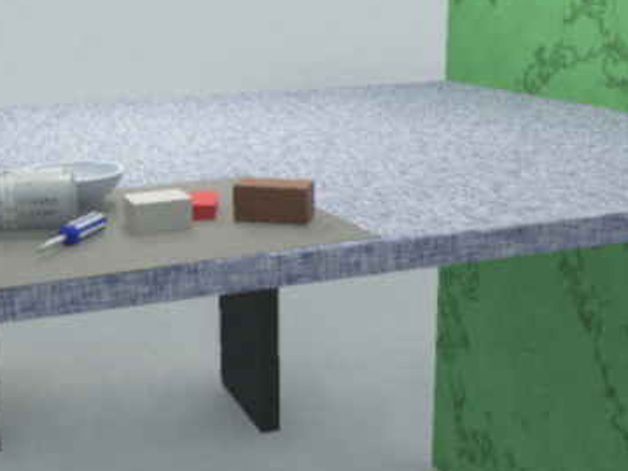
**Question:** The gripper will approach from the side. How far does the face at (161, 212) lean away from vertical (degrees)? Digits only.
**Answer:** 0

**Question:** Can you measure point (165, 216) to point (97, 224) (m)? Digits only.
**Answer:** 0.060

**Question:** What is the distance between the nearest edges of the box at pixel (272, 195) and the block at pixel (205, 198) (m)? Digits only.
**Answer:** 0.017

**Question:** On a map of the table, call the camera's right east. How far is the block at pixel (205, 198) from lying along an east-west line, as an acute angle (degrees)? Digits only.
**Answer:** 86

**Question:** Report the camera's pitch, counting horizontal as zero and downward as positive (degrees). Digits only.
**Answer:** 16

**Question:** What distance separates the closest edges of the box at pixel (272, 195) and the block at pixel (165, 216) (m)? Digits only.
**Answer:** 0.040

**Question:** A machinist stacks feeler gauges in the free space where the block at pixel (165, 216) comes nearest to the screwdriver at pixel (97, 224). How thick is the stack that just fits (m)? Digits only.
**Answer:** 0.021

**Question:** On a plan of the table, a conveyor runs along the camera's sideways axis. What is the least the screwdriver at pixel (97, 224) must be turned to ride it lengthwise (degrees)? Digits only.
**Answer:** 72

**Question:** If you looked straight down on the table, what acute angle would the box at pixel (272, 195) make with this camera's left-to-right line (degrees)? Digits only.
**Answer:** 12

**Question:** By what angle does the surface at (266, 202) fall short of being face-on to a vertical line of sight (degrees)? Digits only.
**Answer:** 90

